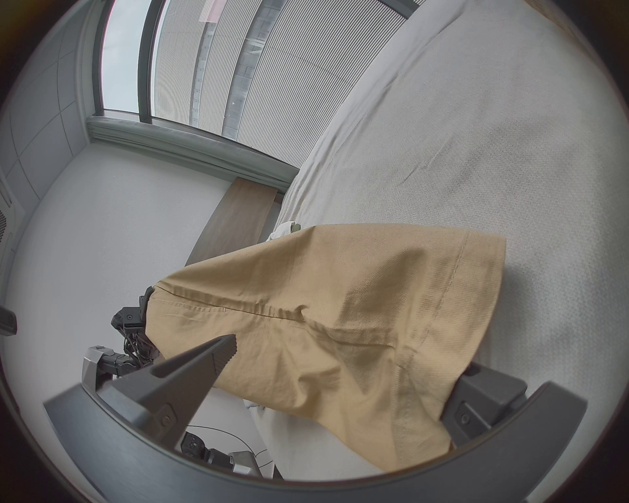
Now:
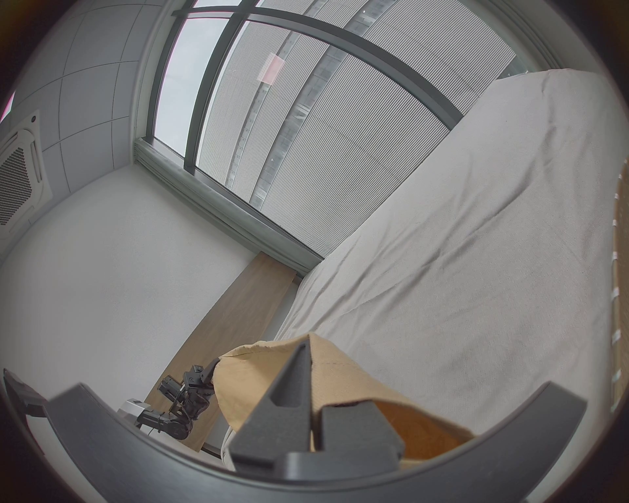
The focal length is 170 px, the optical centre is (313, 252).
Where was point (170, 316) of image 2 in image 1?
[160, 259]
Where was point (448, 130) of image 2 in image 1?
[405, 19]
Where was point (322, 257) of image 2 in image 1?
[300, 168]
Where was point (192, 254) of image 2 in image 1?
[168, 197]
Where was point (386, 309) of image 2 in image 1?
[357, 137]
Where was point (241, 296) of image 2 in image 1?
[225, 221]
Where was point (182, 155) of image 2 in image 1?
[136, 112]
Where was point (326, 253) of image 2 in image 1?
[304, 163]
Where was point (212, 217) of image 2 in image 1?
[179, 158]
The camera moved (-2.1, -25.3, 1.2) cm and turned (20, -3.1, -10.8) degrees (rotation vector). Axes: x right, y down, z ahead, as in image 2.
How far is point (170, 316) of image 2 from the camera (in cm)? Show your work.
Match in image 1: (160, 259)
Lens distortion: too large to triangulate
Estimated depth ≈ 87.0 cm
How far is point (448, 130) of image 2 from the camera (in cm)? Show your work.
Match in image 1: (405, 19)
Lens distortion: too large to triangulate
Estimated depth ≈ 70.0 cm
